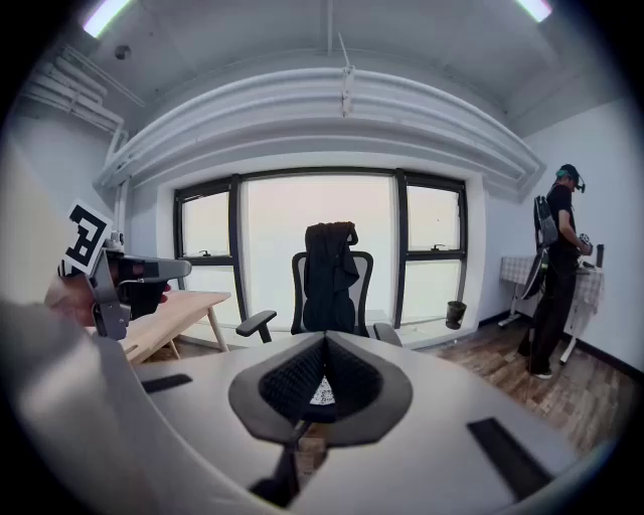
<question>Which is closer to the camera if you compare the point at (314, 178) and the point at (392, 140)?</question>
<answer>the point at (392, 140)</answer>
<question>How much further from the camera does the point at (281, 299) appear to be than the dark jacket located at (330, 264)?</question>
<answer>around 62 cm</answer>
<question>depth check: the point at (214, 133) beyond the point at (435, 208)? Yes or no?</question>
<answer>no</answer>
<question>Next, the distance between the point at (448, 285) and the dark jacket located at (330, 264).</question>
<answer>around 151 cm</answer>
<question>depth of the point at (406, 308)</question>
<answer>around 148 cm</answer>
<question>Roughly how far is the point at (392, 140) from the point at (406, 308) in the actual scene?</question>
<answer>around 164 cm</answer>
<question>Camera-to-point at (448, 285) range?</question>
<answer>around 145 cm</answer>
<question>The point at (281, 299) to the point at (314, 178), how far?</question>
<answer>around 129 cm</answer>
